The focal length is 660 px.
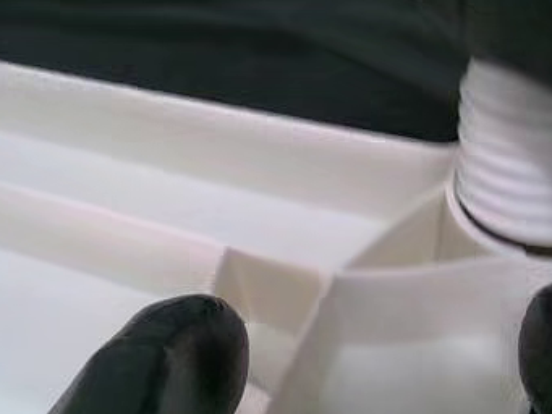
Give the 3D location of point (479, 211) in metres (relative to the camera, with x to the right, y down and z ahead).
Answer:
(0.048, 0.001, 0.151)

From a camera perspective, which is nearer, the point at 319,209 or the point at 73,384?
the point at 73,384

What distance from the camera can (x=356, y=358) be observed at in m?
0.17

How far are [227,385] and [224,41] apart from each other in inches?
9.64

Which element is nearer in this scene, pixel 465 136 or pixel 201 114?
pixel 465 136

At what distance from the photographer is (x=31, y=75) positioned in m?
0.25

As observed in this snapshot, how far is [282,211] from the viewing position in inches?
8.77

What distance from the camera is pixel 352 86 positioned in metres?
0.28

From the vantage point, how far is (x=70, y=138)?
0.25 meters

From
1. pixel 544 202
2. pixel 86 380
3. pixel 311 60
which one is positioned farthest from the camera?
pixel 311 60

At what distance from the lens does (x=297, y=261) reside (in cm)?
20.4

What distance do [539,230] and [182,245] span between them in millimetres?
99

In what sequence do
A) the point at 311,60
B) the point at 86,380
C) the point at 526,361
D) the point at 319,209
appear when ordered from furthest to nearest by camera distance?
1. the point at 311,60
2. the point at 319,209
3. the point at 526,361
4. the point at 86,380

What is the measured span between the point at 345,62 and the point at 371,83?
21mm

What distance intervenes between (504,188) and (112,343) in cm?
9.7

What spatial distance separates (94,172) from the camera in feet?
0.80

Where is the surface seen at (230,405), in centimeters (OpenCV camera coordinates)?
(-0.7, 3.0, 9.6)

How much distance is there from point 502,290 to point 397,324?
29 millimetres

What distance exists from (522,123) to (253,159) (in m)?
0.11

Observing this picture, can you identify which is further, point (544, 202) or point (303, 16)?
point (303, 16)

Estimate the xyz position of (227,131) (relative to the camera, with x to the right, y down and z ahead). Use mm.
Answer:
(-16, -25, 224)

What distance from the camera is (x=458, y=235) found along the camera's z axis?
6.32 inches

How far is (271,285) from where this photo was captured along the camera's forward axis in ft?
0.60
